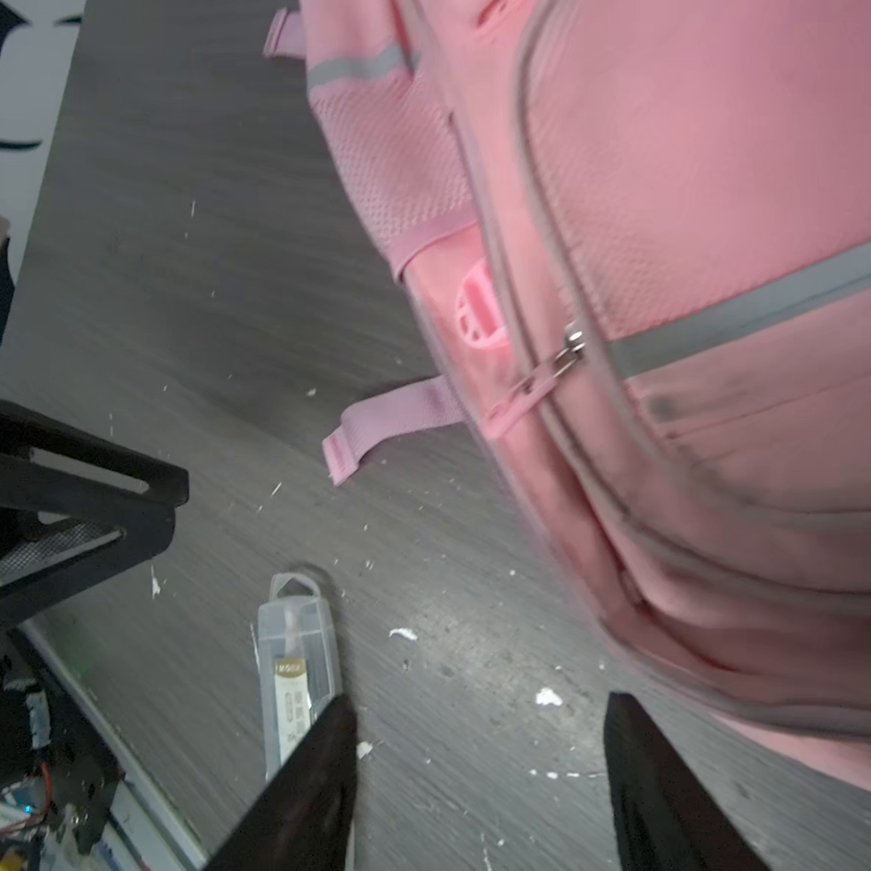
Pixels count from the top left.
[request] If a person has spotted the pink strap at (420, 406), is looking leftward in the picture the right advice for finding the grey strip at (792, 292)?
A. yes B. no
[reply] B
[request] On the horizontal interval spanning the centers of the pink strap at (420, 406) and the grey strip at (792, 292), which end, right or left, is the grey strip at (792, 292) at?
A. right B. left
[reply] A
[request] If a point cloud filter discards everything beyond a cutoff distance, which of the grey strip at (792, 292) or the pink strap at (420, 406) could survive while the other is cut?
A. the grey strip B. the pink strap
[reply] A
